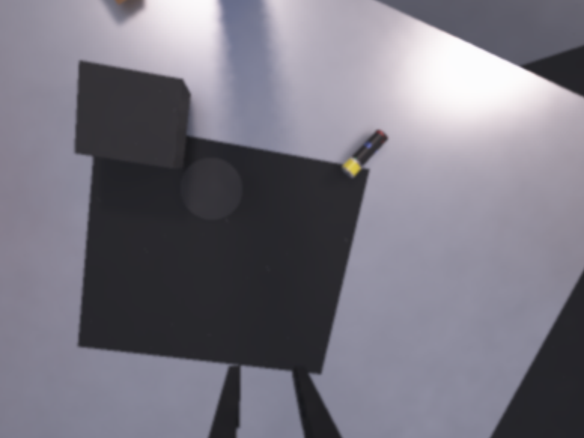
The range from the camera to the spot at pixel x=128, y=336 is 485 mm.
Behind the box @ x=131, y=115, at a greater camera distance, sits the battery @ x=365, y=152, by 126 mm.
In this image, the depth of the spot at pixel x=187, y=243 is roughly 481 mm.
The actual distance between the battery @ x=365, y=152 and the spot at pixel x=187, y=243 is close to 277 mm.
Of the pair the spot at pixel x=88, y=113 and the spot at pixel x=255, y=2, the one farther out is the spot at pixel x=255, y=2.
